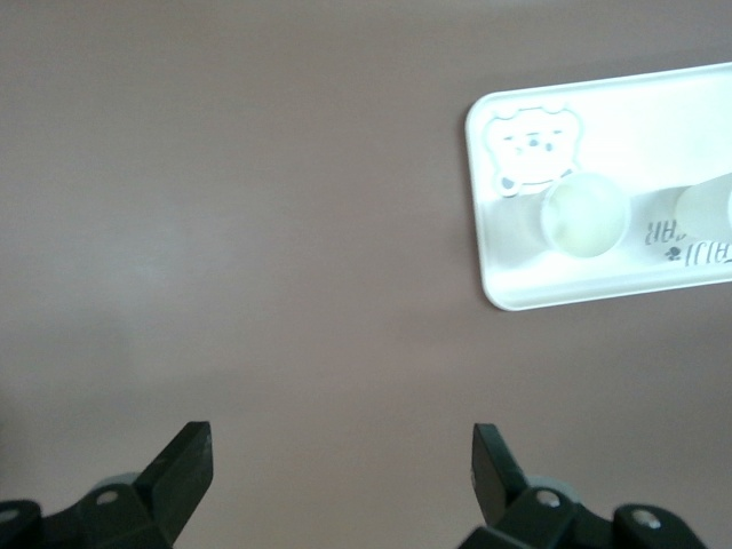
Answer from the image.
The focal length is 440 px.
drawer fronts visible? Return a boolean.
false
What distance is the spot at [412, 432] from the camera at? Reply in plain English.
The spot at [412, 432] has a depth from the camera of 18.9 inches.
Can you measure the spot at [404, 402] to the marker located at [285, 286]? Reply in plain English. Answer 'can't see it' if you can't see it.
can't see it
